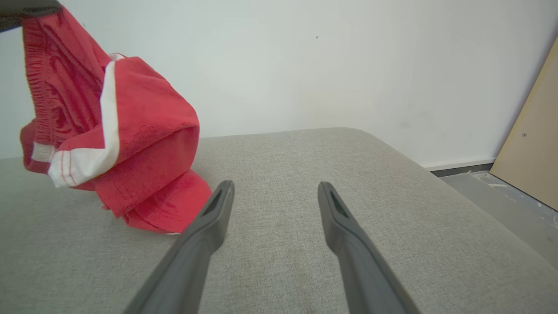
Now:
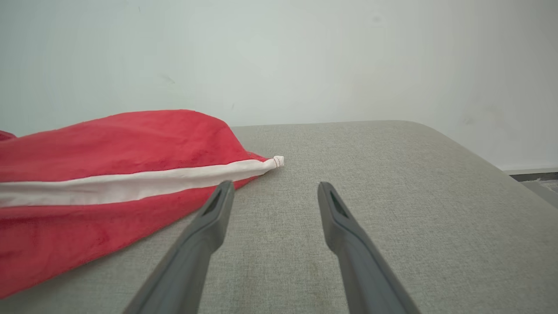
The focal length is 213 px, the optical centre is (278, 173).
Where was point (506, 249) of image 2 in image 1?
[412, 232]
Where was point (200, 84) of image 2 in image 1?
hidden
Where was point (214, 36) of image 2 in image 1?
[162, 51]
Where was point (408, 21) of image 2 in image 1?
[343, 39]
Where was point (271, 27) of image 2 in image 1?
[218, 43]
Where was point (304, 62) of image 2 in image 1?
[253, 76]
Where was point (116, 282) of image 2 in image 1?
[56, 298]
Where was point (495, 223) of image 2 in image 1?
[405, 211]
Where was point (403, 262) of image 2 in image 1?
[324, 251]
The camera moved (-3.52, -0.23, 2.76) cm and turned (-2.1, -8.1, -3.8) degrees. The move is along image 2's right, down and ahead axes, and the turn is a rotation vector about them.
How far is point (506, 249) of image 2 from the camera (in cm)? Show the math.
Same point in image 1: (412, 232)
Lens distortion: too large to triangulate
Depth by eye: about 18.5 cm
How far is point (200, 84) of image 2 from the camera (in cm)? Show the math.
Same point in image 1: hidden, so can't triangulate
Depth by eye: about 57.9 cm
